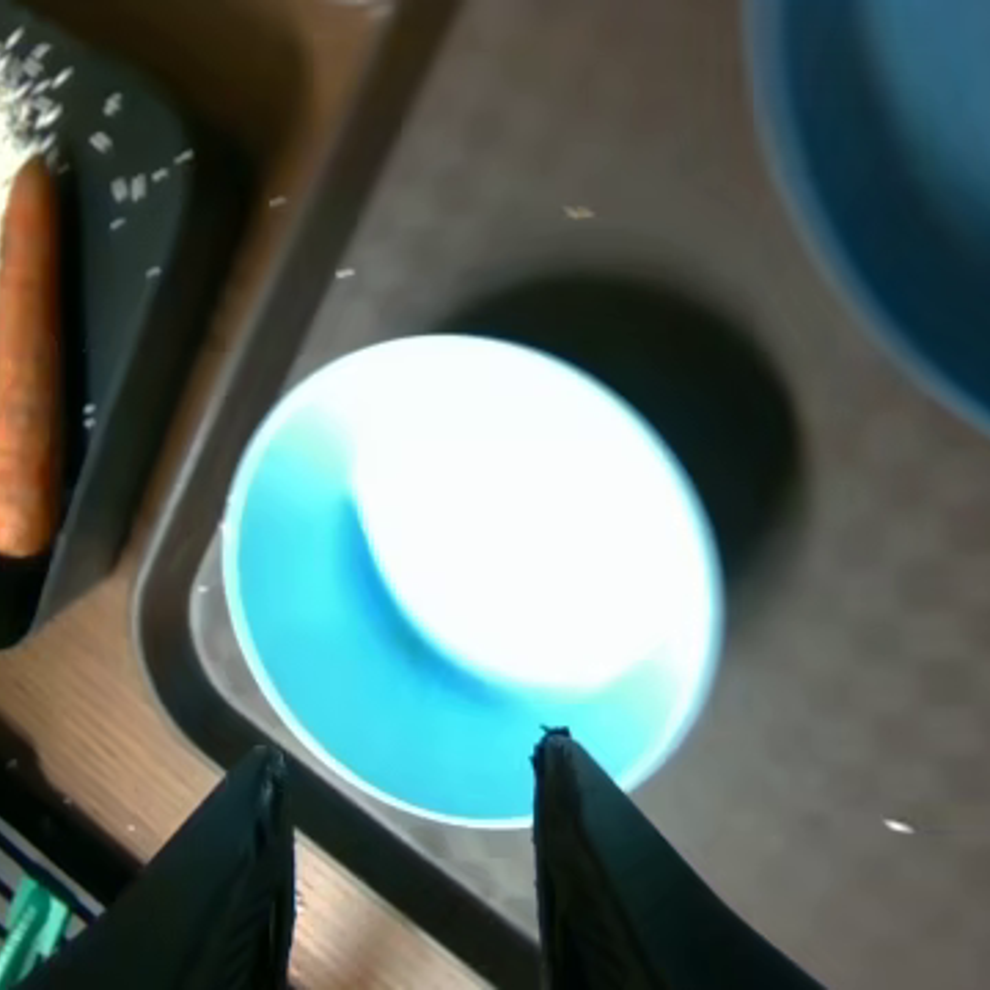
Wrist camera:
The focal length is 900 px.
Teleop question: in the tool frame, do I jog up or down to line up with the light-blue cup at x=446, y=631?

Down.

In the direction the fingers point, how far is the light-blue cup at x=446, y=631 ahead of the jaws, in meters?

0.151 meters.

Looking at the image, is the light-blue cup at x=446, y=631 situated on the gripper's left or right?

Right.

